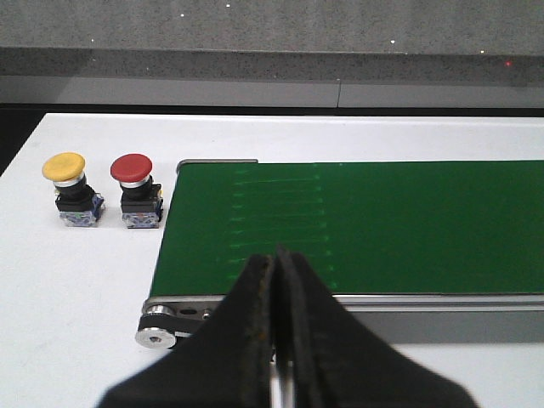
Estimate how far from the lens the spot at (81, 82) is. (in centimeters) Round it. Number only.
57
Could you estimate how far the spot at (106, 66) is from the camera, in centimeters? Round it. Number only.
55
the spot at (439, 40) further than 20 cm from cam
yes
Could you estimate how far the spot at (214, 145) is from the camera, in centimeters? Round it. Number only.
54
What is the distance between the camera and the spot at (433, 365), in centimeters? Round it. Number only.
33
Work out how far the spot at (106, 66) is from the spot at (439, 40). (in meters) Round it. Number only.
0.44
